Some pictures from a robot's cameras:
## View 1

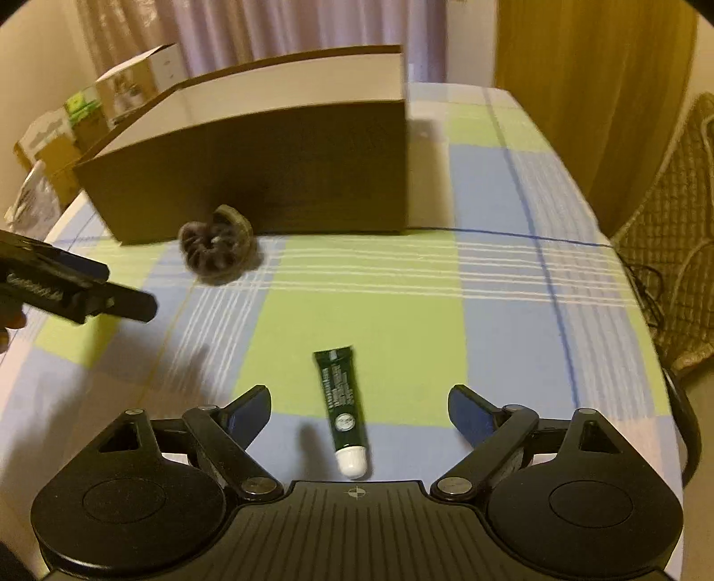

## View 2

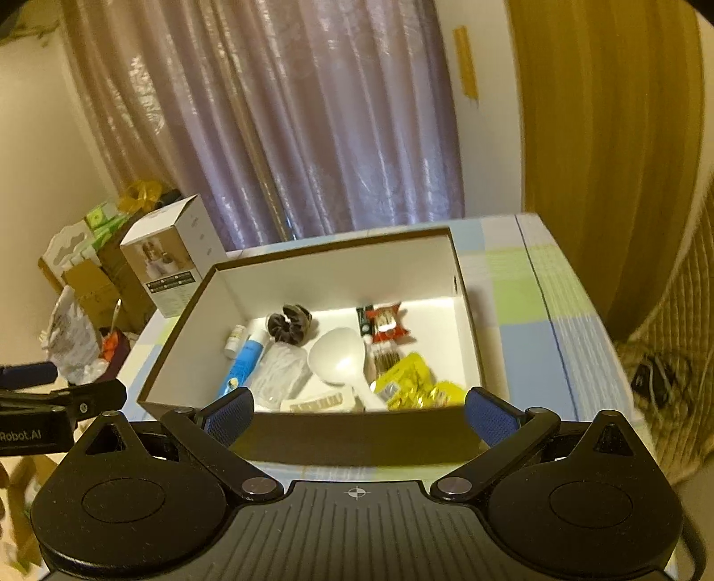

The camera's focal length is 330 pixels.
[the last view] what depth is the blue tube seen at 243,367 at Approx. 16.8 in.
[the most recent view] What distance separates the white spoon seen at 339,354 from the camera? Approx. 16.1 in.
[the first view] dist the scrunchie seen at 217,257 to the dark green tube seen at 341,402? Approx. 6.1 in.
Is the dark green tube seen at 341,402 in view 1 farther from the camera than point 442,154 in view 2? No.
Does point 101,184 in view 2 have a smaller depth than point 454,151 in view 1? No.
